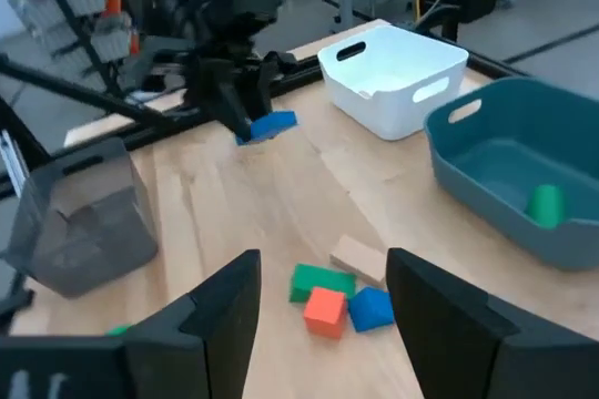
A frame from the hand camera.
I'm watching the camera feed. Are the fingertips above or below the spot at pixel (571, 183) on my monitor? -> Below
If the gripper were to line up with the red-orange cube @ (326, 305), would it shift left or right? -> Right
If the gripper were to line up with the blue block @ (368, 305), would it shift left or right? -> Right
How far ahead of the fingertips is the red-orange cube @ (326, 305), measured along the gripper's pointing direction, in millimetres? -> 160 millimetres
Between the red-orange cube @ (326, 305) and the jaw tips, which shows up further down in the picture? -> The red-orange cube @ (326, 305)
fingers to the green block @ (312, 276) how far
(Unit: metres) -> 0.239 metres
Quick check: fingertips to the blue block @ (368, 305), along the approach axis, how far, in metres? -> 0.161 metres
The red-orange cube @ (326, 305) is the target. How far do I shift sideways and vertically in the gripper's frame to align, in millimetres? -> Right: 22 millimetres, down: 135 millimetres
